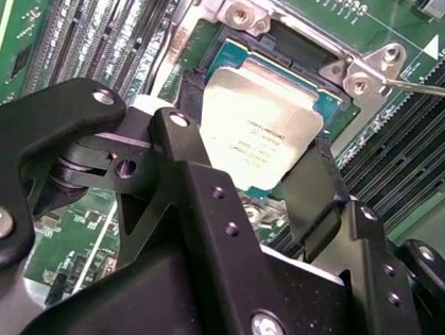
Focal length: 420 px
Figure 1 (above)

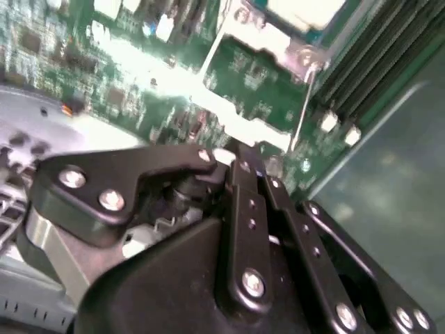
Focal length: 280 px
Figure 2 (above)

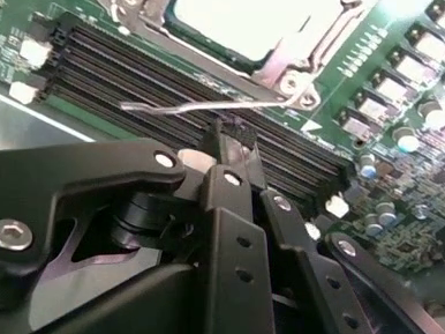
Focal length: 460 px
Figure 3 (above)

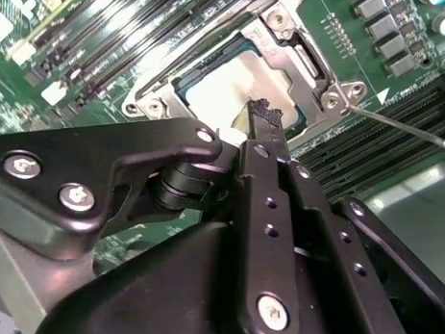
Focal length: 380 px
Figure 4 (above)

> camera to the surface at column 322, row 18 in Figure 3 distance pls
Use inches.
Roughly 6.5in.
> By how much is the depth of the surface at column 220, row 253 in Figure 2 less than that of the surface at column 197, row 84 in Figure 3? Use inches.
4.6in.
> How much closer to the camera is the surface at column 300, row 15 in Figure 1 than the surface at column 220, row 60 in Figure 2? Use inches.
1.7in.
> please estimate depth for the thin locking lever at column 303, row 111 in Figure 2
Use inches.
Roughly 7.5in.
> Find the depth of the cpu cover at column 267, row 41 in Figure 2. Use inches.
Roughly 6.4in.
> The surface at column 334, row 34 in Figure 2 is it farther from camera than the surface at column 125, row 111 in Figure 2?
No.
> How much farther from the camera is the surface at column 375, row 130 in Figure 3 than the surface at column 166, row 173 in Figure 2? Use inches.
4.1in.
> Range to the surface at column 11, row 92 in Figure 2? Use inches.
Roughly 8.0in.
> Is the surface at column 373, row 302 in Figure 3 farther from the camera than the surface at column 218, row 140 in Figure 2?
No.
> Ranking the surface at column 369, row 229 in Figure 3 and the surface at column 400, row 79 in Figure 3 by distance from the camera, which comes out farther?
The surface at column 369, row 229 in Figure 3.
